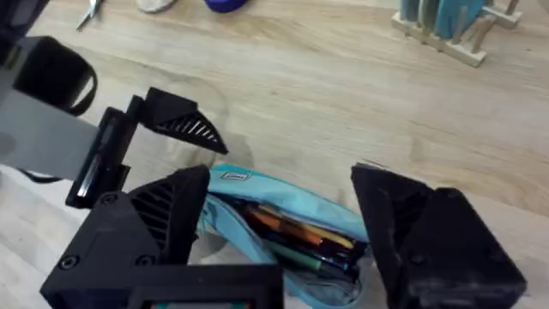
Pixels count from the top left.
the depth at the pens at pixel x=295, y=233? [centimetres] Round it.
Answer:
34
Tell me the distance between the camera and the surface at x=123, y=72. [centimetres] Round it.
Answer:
56
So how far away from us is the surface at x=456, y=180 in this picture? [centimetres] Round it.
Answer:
35
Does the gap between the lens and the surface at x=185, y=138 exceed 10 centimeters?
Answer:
Yes.
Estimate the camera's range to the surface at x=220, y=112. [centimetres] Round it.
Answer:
47
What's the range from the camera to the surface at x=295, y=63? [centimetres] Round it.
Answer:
47
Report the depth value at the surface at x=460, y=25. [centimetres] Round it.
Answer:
36
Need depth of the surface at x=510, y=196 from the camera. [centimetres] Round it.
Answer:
33
